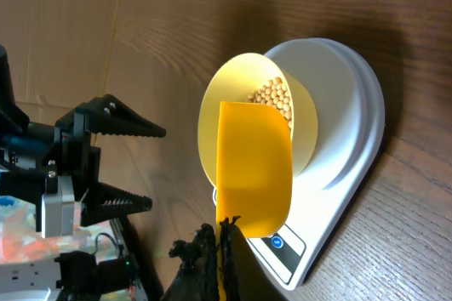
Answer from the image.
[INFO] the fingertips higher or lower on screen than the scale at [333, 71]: Lower
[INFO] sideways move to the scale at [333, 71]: Right by 0.09 metres
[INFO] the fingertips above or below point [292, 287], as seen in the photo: Above
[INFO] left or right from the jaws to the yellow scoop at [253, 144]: Right
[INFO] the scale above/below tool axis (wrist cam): Up by 0.04 metres
